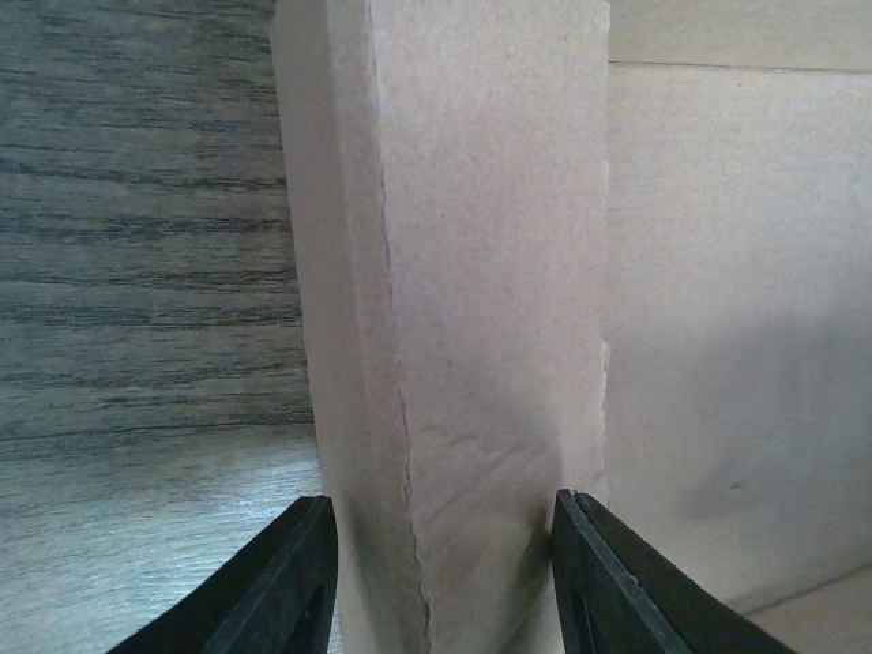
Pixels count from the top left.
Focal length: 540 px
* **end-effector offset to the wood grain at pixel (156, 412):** Left by 6.0 cm, up by 1.0 cm, forward by 2.1 cm.
